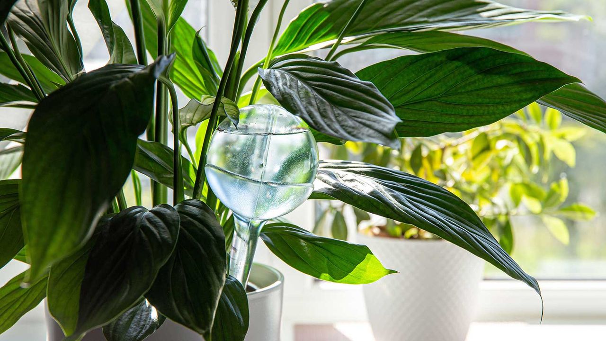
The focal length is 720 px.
Query: Tell me how wide the glass watering globe seen at <259, 174> is.
Result: 3.0 inches
Query: How far does the plant stem seen at <160, 120> lie from the point of view of this shot?
Result: 24.4 inches
Query: In the actual world, the plant stem seen at <160, 120> is how far from the green leaf seen at <415, 208>?
Result: 9.4 inches
